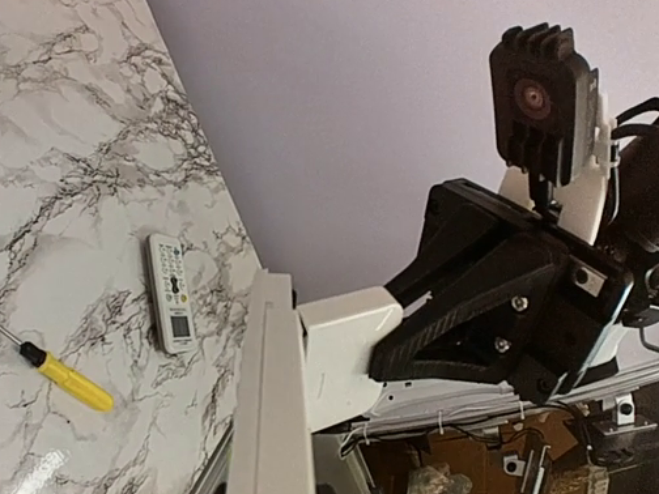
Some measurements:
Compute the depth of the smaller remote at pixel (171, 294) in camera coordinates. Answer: About 18.4 in.
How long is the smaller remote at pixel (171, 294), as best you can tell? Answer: About 5.0 in.
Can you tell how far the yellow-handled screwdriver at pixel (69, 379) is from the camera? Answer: About 12.9 in.
